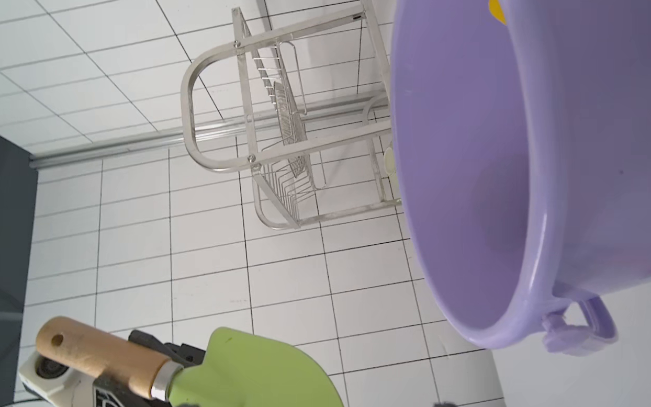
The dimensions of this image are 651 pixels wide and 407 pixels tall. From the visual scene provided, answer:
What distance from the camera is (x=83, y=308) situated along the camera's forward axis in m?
0.709

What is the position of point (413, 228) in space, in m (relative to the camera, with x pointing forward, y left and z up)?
(0.301, -0.074, -0.021)

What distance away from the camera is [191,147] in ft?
1.430

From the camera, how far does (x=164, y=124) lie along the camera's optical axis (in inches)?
31.29

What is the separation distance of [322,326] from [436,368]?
8.94 inches

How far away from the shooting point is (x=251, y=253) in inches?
28.93

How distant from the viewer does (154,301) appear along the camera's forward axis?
71.0 cm

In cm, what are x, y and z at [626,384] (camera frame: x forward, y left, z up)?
(32.5, -27.7, -15.6)

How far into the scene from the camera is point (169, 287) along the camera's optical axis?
719 millimetres

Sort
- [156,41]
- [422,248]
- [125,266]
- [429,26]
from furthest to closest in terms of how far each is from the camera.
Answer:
[125,266] → [156,41] → [422,248] → [429,26]

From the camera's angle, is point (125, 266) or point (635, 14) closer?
point (635, 14)

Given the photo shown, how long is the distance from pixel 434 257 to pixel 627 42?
182 millimetres

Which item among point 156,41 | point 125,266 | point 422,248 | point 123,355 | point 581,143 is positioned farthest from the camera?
point 125,266

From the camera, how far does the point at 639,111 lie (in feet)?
0.400

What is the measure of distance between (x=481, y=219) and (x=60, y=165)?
92.7cm

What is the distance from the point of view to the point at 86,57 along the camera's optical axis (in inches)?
23.46

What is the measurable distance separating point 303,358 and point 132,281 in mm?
657

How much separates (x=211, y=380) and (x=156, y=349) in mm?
46

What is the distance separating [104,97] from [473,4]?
2.293 feet

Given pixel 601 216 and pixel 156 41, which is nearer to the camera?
pixel 601 216

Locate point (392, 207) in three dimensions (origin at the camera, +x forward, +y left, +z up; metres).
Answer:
(0.756, -0.141, -0.010)

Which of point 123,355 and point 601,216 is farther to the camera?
point 123,355

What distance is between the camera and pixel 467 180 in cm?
30.3
